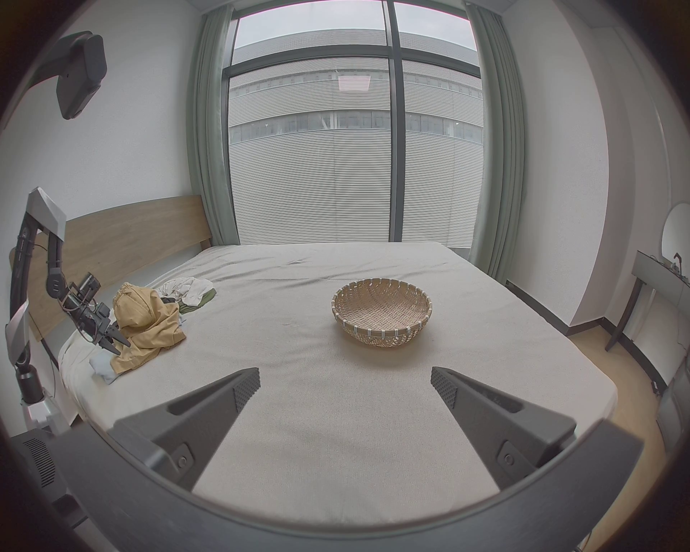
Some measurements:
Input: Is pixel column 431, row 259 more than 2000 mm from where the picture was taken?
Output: no
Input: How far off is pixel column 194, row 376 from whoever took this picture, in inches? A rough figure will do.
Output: 13 in, roughly.
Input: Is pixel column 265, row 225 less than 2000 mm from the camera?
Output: yes
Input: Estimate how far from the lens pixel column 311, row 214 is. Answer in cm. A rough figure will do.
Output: 146 cm or so.
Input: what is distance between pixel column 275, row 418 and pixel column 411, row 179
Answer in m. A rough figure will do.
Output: About 1.52 m, straight-line.
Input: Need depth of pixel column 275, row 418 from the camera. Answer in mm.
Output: The depth is 275 mm.
